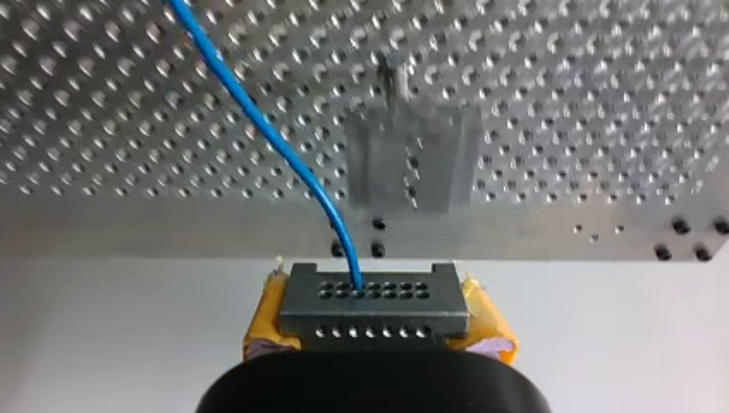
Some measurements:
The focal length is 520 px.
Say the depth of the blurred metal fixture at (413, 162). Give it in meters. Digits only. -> 0.324
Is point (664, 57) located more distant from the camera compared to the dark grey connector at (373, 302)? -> Yep.
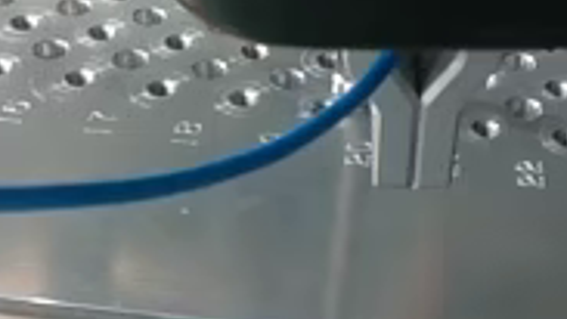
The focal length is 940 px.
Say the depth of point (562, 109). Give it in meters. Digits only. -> 0.233
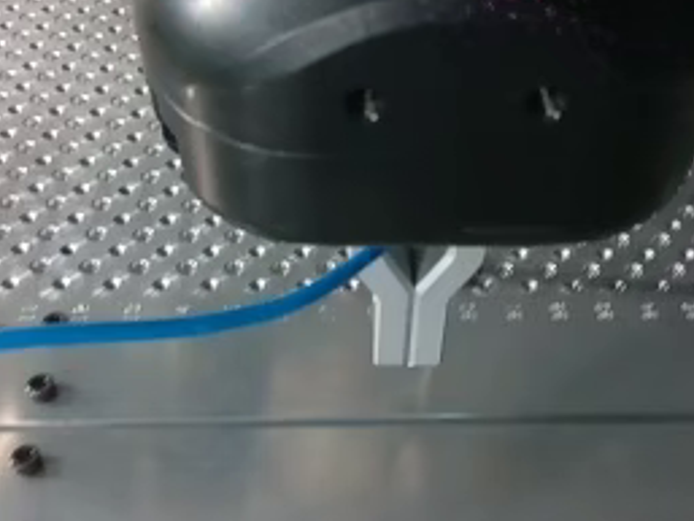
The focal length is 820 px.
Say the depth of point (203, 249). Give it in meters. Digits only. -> 0.361
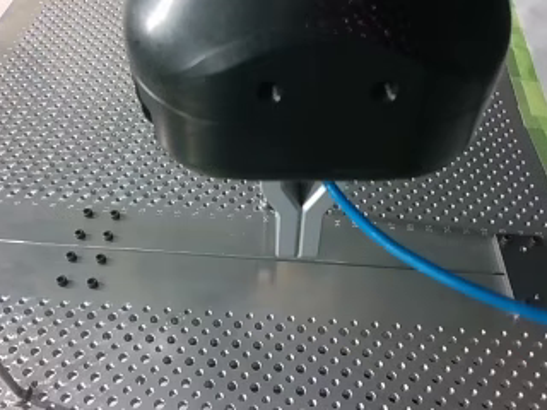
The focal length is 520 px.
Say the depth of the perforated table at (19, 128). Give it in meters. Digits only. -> 0.662
